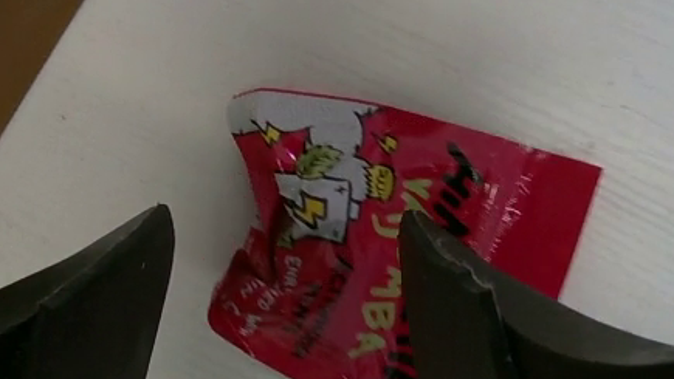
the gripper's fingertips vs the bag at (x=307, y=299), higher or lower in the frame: Higher.
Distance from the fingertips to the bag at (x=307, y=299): 1.2 inches.
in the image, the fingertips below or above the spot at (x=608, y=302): Above.
